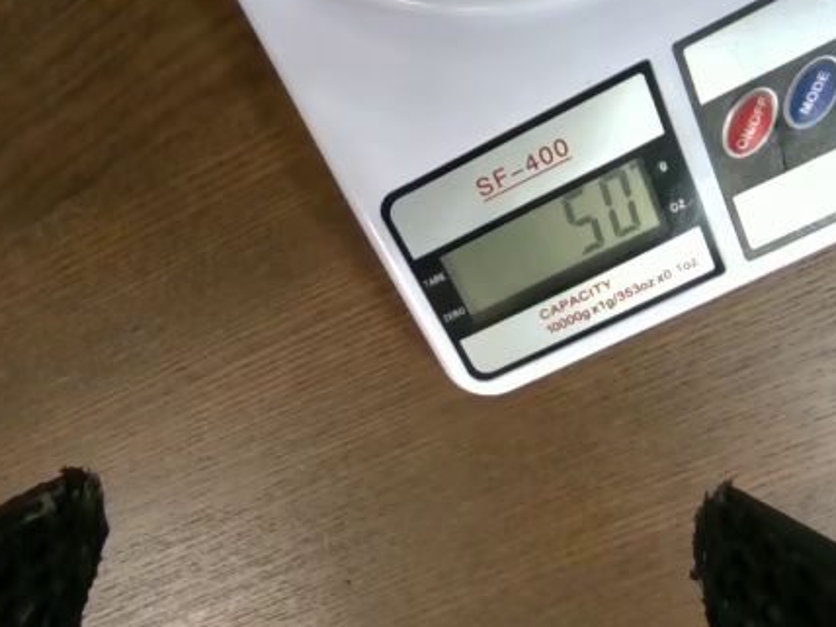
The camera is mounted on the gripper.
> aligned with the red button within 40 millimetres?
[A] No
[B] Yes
[A]
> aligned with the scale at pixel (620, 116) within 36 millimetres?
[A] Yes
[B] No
[B]
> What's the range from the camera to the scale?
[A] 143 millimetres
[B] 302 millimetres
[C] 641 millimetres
[A]
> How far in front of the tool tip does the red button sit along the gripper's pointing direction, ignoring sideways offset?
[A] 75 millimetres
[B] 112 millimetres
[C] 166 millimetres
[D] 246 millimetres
[A]
